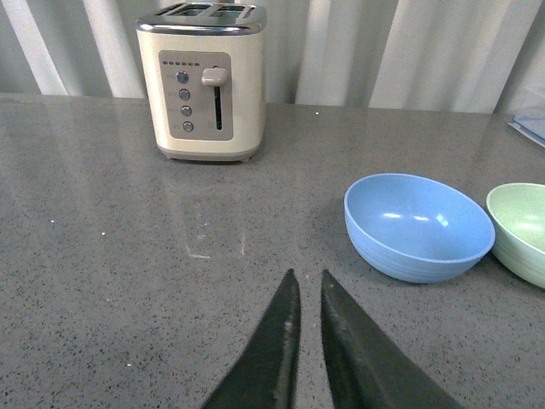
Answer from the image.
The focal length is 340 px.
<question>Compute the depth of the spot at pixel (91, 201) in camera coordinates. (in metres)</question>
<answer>Estimated at 0.409 metres.</answer>
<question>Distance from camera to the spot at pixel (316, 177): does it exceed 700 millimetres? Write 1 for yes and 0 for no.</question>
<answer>0</answer>
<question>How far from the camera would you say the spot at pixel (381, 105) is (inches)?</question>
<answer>Looks like 28.1 inches.</answer>
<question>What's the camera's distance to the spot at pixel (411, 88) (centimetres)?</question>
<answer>Estimated at 70.1 centimetres.</answer>
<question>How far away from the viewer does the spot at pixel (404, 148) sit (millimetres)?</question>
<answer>I'd estimate 562 millimetres.</answer>
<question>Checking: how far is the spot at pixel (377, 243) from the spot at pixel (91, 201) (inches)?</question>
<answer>approx 13.2 inches</answer>
